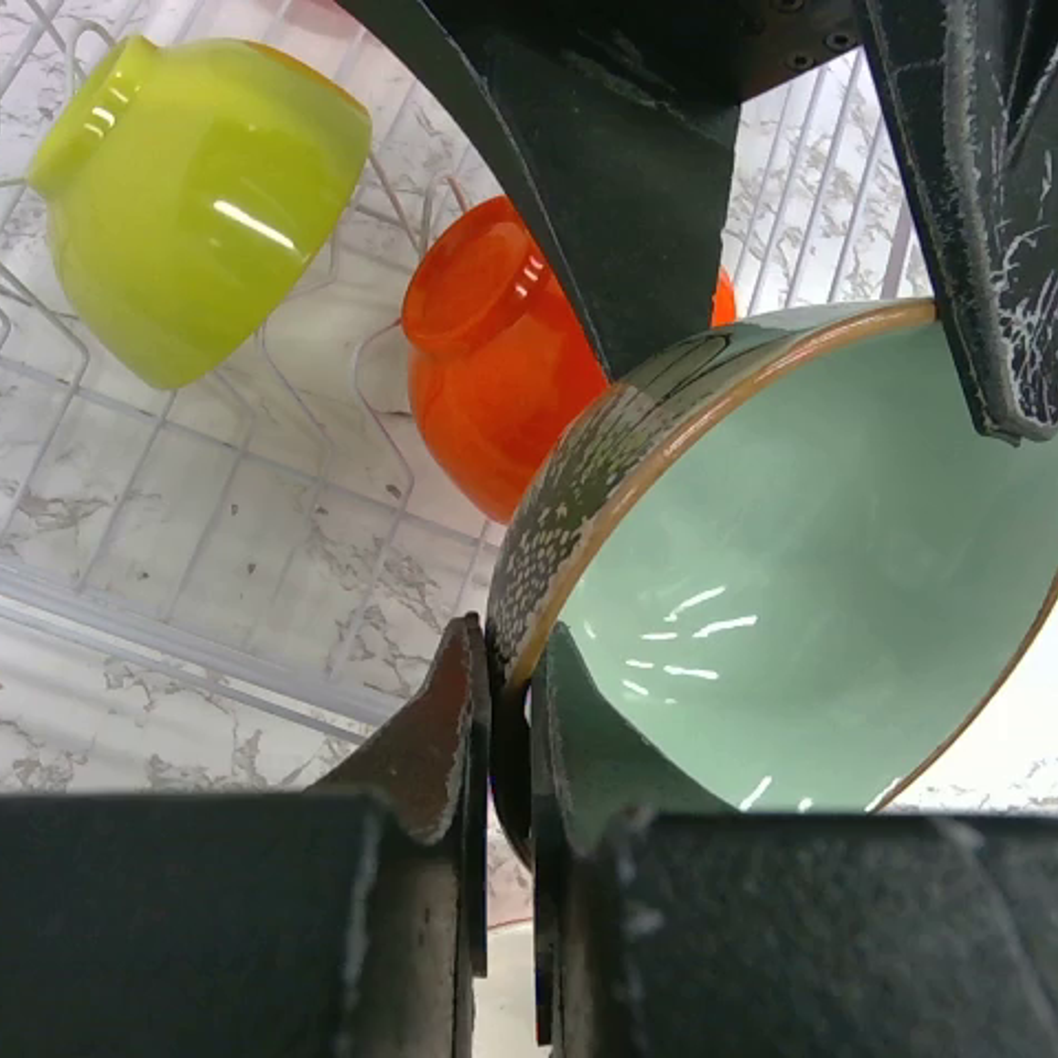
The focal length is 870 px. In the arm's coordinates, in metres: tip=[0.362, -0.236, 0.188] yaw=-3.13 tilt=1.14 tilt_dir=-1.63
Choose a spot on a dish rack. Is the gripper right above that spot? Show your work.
Dish rack: at (252, 534)
Where the gripper would land: (516, 639)
Offset right in the picture ~ -0.074 m
Offset up in the picture ~ 0.060 m
Picture right, in the arm's axes = (cos(yaw), sin(yaw)) = (cos(-3.13), sin(-3.13)) = (-1.000, -0.012)
Picture up, in the arm's axes = (-sin(yaw), cos(yaw)) = (0.012, -1.000)
Move = offset right * picture right + offset up * picture up = -0.074 * (-1.000, -0.012) + 0.060 * (0.012, -1.000) = (0.075, -0.059) m
Goal = tip + move = (0.362, -0.236) + (0.075, -0.059) = (0.437, -0.295) m
Distance to move = sqrt(0.075**2 + (-0.059)**2) = 0.095 m
Lined up (within 0.02 m)? 0.095 >= 0.02, so no
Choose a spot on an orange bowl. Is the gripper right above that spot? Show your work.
Orange bowl: at (505, 369)
Where the gripper would land: (516, 639)
Offset right in the picture ~ 0.007 m
Offset up in the picture ~ 0.083 m
Picture right, in the arm's axes = (cos(yaw), sin(yaw)) = (cos(-3.13), sin(-3.13)) = (-1.000, -0.012)
Picture up, in the arm's axes = (-sin(yaw), cos(yaw)) = (0.012, -1.000)
Move = offset right * picture right + offset up * picture up = 0.007 * (-1.000, -0.012) + 0.083 * (0.012, -1.000) = (-0.006, -0.083) m
Goal = tip + move = (0.362, -0.236) + (-0.006, -0.083) = (0.356, -0.319) m
Distance to move = sqrt((-0.006)**2 + (-0.083)**2) = 0.083 m
Lined up (within 0.02 m)? 0.083 >= 0.02, so no
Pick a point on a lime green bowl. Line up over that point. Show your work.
Lime green bowl: at (197, 170)
Where the gripper would land: (516, 639)
Offset right in the picture ~ -0.078 m
Offset up in the picture ~ 0.133 m
Picture right, in the arm's axes = (cos(yaw), sin(yaw)) = (cos(-3.13), sin(-3.13)) = (-1.000, -0.012)
Picture up, in the arm's axes = (-sin(yaw), cos(yaw)) = (0.012, -1.000)
Move = offset right * picture right + offset up * picture up = -0.078 * (-1.000, -0.012) + 0.133 * (0.012, -1.000) = (0.080, -0.132) m
Goal = tip + move = (0.362, -0.236) + (0.080, -0.132) = (0.442, -0.368) m
Distance to move = sqrt(0.080**2 + (-0.132)**2) = 0.154 m
Lined up before the move (within 0.02 m)? 0.154 >= 0.02, so no
